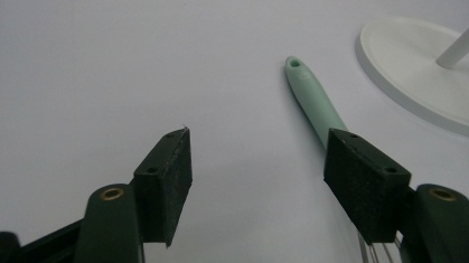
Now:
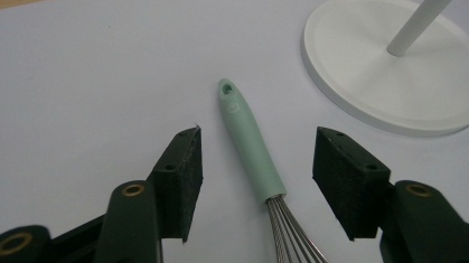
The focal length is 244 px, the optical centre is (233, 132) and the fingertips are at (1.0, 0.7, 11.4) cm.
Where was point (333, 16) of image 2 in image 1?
[385, 30]
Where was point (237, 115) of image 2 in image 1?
[308, 82]
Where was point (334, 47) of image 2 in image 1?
[388, 52]
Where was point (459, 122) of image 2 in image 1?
out of view
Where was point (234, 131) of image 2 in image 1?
[304, 95]
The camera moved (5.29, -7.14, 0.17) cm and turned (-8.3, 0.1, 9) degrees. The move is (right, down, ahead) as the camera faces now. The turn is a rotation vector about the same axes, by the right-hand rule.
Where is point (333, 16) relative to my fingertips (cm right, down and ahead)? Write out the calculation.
In image 1: (385, 30)
Lens distortion: small
Corrected for the turn = (385, 30) rotated by (8.3, -0.1, -9) degrees = (375, -40)
Shift in y = -40 − 16 = -56 px
Pixels from centre = -40 − 132 = -172 px
Depth = (focal length × move down − pixels from centre × move ahead) ÷ shift = (244 × (-7.14) − (-172) × 0.17) ÷ (-56) = (-1742.16 − (-29.24)) ÷ (-56) = -1712.92 ÷ (-56) = 30.6 cm
Right of the camera ≈ 12.6 cm
Down from the camera ≈ -14.7 cm
Offset = (right, down, depth) − fingertips = (12.6, -14.7, 30.6) − (1.0, 0.7, 11.4) = (11.6, -15.4, 19.2) cm
Would the fingertips close on that exact spot? no
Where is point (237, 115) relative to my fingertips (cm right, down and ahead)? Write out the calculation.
In image 1: (308, 82)
Lens distortion: small
Corrected for the turn = (308, 82) rotated by (8.3, -0.1, -9) degrees = (299, 32)
Shift in y = 32 − 115 = -83 px
Pixels from centre = 32 − 132 = -100 px
Depth = (focal length × move down − pixels from centre × move ahead) ÷ shift = (244 × (-7.14) − (-100) × 0.17) ÷ (-83) = (-1742.16 − (-17)) ÷ (-83) = -1725.16 ÷ (-83) = 20.8 cm
Right of the camera = (x − centre x) × depth ÷ focal length = (237 − 233) × 20.8 ÷ 244 = 0.3 cm
Down from the camera = (y − centre y) × depth ÷ focal length = (115 − 132) × 20.8 ÷ 244 = -1.4 cm
Offset = (right, down, depth) − fingertips = (0.3, -1.4, 20.8) − (1.0, 0.7, 11.4) = (-0.7, -2.1, 9.4) cm
Would the fingertips close on that exact spot? no
